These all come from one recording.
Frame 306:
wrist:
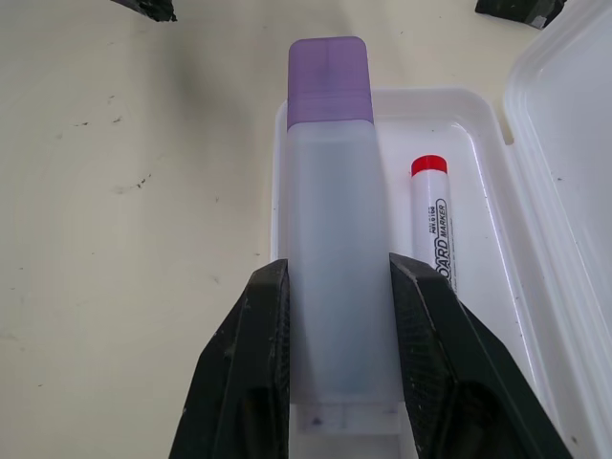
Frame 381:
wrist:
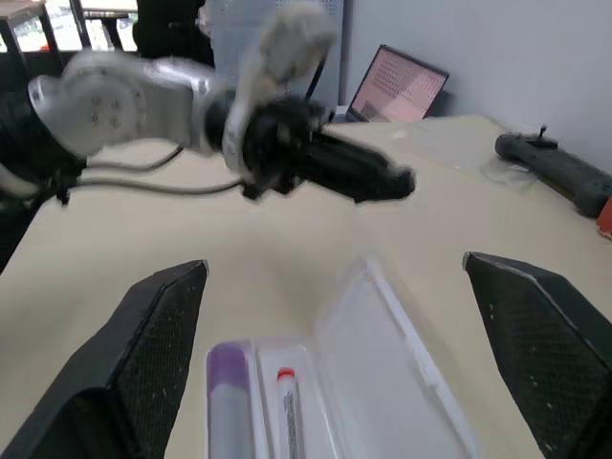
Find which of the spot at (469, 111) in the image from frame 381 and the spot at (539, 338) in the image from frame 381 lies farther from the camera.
spot at (469, 111) in the image from frame 381
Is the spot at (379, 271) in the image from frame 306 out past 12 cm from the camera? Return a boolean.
false
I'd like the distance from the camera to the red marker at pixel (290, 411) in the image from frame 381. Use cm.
27.2
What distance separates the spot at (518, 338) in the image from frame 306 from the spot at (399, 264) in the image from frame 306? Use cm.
7.5
